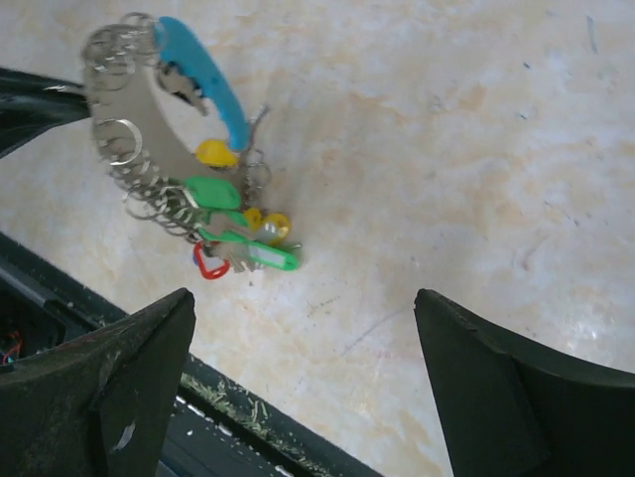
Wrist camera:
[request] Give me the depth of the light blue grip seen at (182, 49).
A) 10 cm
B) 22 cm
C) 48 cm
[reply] B
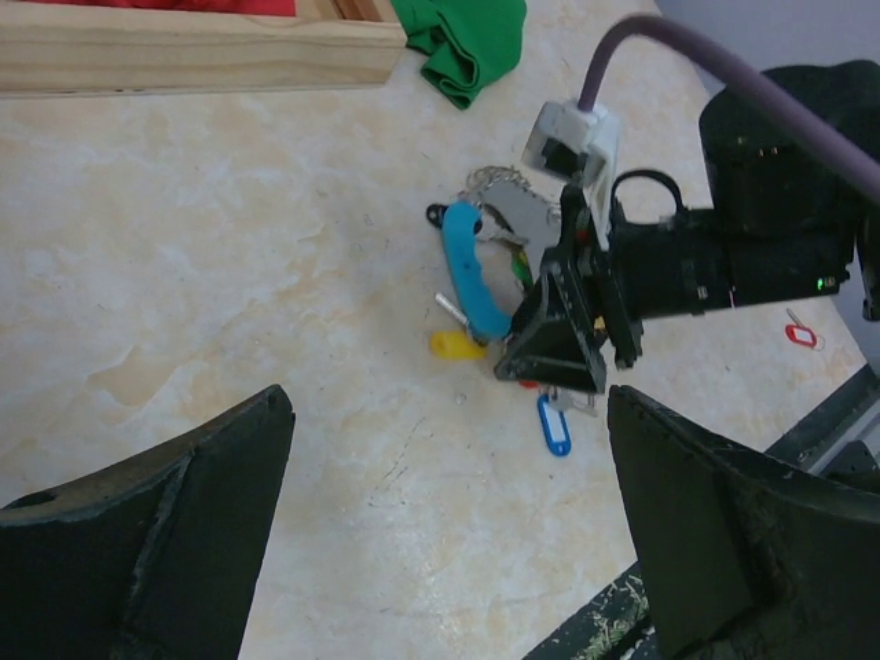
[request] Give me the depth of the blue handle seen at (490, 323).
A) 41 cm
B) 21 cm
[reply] A
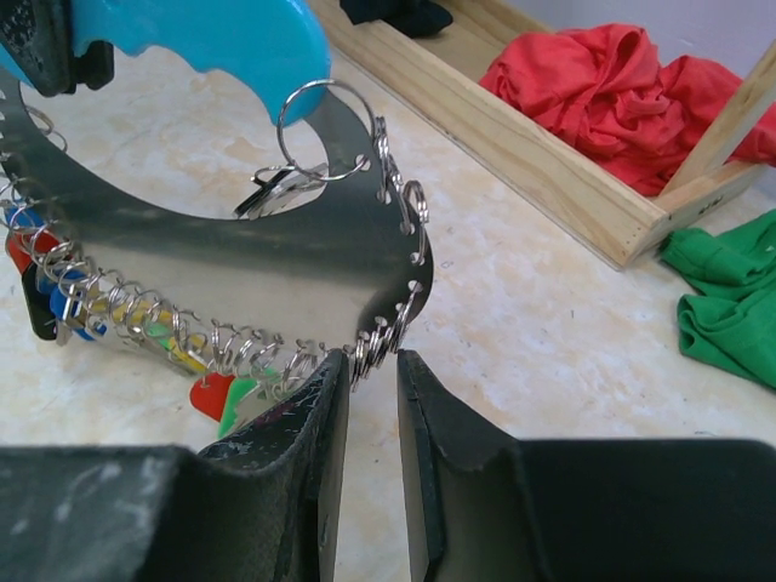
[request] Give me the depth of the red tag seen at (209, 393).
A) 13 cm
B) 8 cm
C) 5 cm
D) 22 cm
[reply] D
